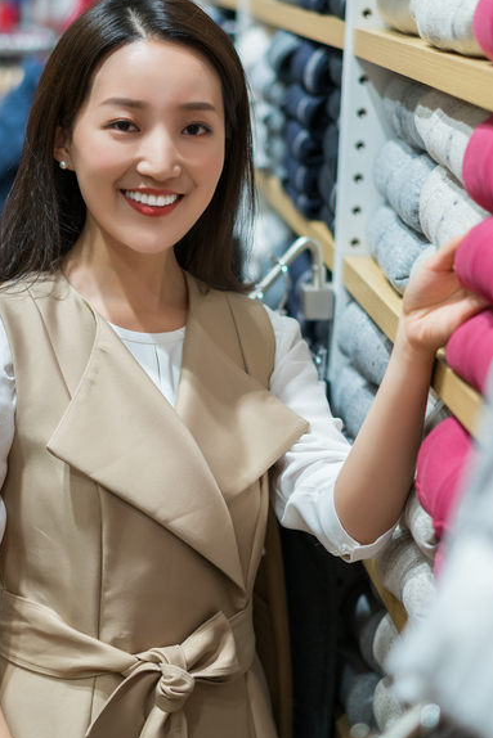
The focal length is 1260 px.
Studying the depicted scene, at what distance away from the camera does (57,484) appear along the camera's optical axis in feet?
4.63

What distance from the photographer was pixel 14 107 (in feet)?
11.0

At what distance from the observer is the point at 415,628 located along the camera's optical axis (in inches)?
47.7

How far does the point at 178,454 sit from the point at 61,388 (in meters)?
0.15

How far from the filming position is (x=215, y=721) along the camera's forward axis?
58.5 inches

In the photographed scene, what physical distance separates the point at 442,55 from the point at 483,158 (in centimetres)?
19

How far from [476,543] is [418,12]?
0.80 metres

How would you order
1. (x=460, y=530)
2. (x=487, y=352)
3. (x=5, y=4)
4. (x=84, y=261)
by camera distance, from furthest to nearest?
(x=5, y=4), (x=84, y=261), (x=487, y=352), (x=460, y=530)

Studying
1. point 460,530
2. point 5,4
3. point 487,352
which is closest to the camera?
point 460,530

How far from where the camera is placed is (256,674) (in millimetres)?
1614

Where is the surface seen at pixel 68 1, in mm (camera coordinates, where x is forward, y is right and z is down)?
(10711, -1521, -3145)

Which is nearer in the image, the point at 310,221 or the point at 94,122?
the point at 94,122

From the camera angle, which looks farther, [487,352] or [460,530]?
[487,352]

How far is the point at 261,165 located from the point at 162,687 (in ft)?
4.69

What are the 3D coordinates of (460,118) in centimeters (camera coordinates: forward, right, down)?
(126, 21, -25)

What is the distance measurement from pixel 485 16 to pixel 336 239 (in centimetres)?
77

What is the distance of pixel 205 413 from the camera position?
149 centimetres

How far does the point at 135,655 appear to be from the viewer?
144cm

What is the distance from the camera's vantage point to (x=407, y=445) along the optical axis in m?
1.31

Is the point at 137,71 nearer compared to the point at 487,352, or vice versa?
the point at 487,352

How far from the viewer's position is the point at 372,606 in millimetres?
1692

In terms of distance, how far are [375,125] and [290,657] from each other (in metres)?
0.72

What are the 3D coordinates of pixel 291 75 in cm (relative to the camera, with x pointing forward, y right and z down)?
(215, 8, -50)
